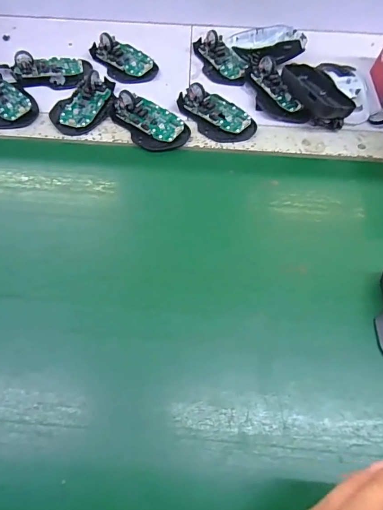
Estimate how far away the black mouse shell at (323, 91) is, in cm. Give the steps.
Edge pixels: (290, 63), (343, 119)
True size ≈ 10.4 cm
Size in the image = √((343 - 290)² + (119 - 63)²) = 77 px
Focal length ≈ 360 px
Depth = focal length × true size / size in the image = 360 × 10.4 / 77 = 48.6 cm
